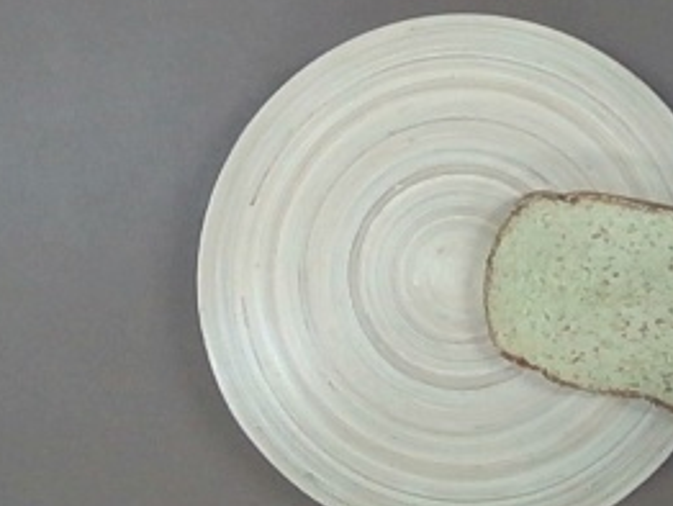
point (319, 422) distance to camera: 22.9 inches
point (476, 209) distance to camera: 22.8 inches
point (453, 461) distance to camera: 22.7 inches
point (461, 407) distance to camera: 23.0 inches
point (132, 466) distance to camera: 24.5 inches
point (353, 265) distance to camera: 23.1 inches
